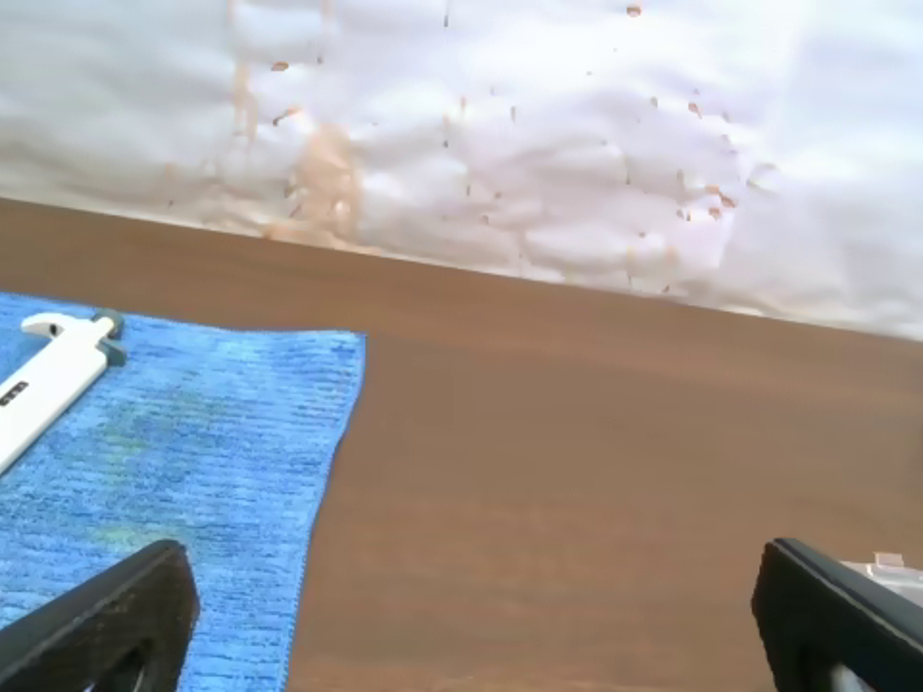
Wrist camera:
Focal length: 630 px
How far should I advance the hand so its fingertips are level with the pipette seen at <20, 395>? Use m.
I'd say 0.199 m.
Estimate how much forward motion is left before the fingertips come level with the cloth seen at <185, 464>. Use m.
Close to 0.191 m.
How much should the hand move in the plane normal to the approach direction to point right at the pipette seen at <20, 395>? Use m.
It's 0.249 m left and 0.096 m down in the gripper's frame.
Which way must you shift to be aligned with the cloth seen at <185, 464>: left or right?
That's left.
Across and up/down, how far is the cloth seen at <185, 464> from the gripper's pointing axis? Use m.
The sideways and vertical offset from the gripper's axis to the cloth seen at <185, 464> is 0.160 m left and 0.131 m down.
